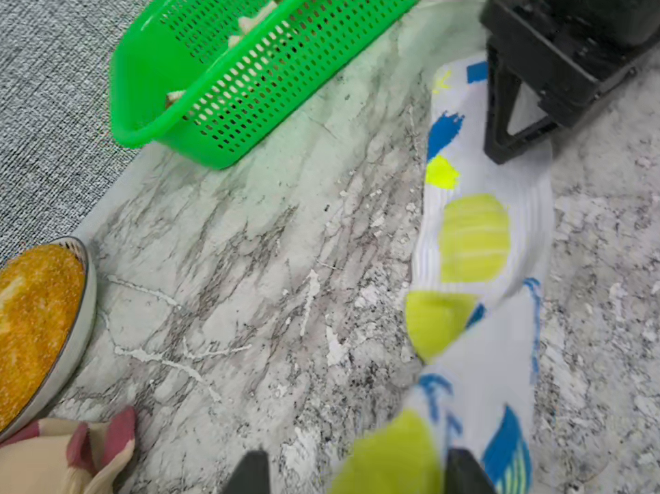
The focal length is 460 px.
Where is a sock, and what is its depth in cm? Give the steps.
Position in the image: (489, 205)
Opposite edges: (424, 204), (552, 220)
Span in pixels = √((552 − 424)² + (220 − 204)²) = 129 px
Physical span ≈ 7.9 cm
Distance = focal length × physical span ÷ span in pixels = 460 × 7.9 ÷ 129 = 28.2 cm
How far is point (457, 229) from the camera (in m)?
0.285
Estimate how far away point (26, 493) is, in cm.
34.0
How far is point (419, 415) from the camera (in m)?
0.112
